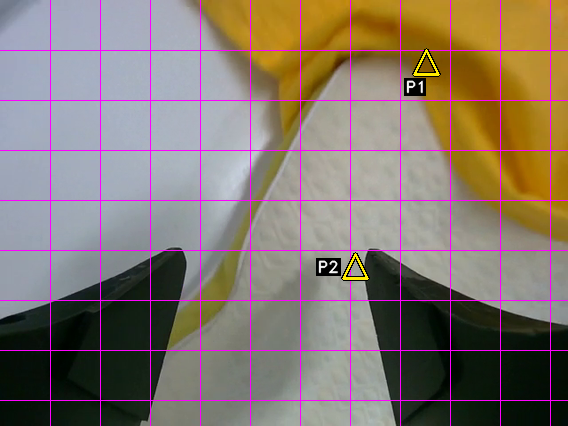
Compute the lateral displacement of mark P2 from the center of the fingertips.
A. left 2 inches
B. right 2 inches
B
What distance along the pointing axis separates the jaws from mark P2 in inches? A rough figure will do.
1 inch
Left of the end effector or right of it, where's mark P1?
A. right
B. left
A
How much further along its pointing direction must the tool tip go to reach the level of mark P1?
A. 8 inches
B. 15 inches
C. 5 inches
C
